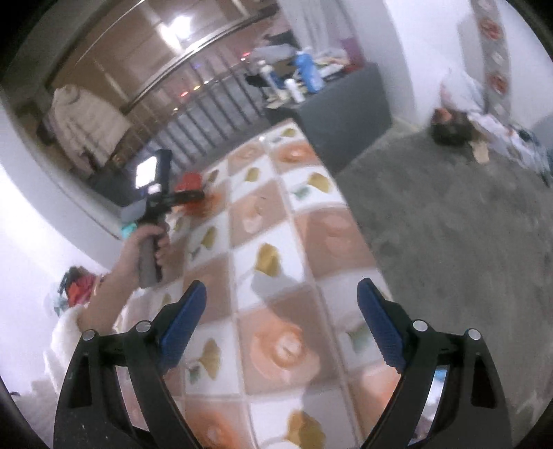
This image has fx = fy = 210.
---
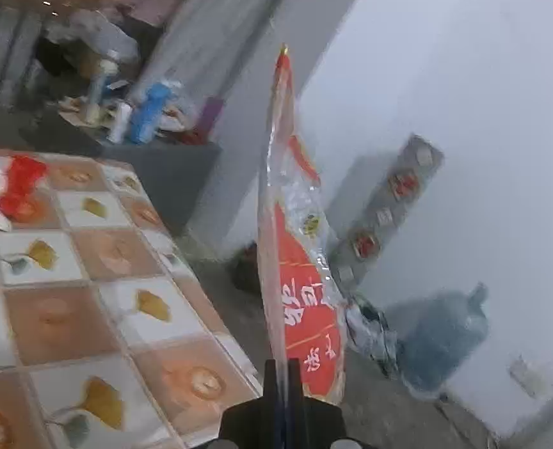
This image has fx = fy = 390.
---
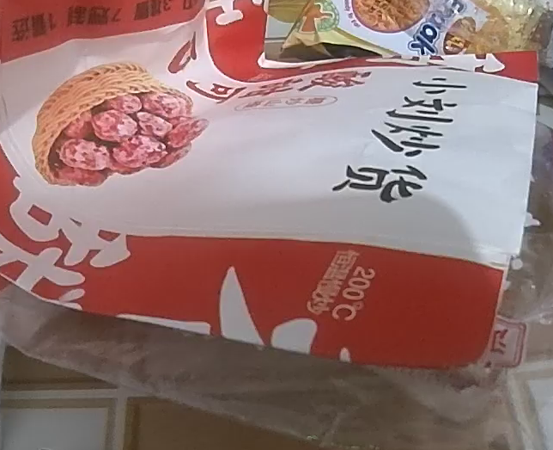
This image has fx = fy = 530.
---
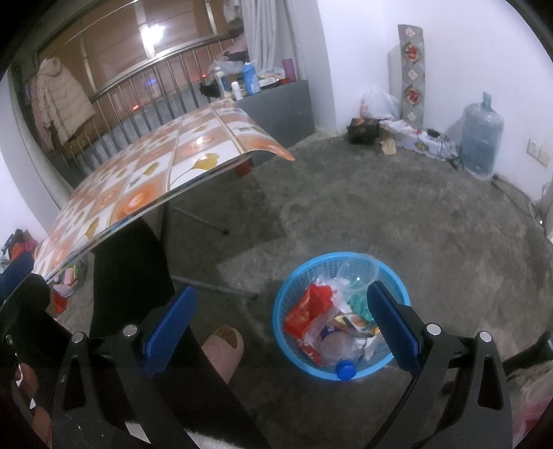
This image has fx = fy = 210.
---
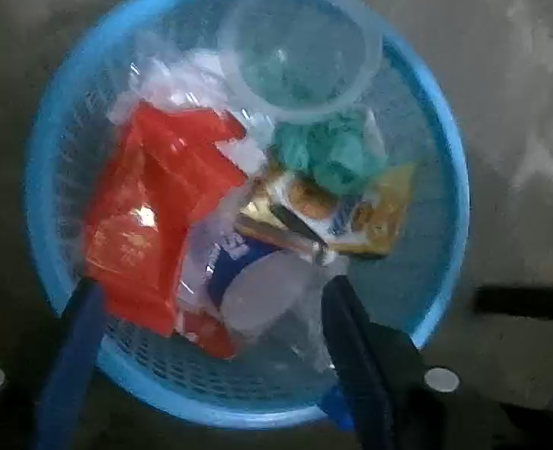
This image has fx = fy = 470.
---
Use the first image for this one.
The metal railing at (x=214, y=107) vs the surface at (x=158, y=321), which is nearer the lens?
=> The surface at (x=158, y=321).
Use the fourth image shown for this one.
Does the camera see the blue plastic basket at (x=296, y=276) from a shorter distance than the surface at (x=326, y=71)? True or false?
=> True.
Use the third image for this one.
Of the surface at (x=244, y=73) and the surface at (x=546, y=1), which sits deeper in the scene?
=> The surface at (x=244, y=73).
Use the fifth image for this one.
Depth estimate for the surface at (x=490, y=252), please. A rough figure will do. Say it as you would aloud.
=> Twenty-two inches.
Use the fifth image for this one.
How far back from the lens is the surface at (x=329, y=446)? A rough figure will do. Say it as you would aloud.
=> Twenty inches.
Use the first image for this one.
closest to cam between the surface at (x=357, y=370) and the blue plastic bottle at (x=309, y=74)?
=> The surface at (x=357, y=370).
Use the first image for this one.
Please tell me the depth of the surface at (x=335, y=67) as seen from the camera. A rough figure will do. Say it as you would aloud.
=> Thirty inches.
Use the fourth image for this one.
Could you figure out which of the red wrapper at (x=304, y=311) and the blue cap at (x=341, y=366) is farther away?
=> The red wrapper.
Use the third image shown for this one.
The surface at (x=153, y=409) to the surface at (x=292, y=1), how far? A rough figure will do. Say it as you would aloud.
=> Eleven inches.
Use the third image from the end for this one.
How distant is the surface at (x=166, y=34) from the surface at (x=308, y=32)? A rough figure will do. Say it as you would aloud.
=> Three inches.
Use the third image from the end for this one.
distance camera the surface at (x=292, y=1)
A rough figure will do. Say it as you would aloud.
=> Thirteen inches.
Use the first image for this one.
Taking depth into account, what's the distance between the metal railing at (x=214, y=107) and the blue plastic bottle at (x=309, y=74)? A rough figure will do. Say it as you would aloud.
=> Sixty-two inches.
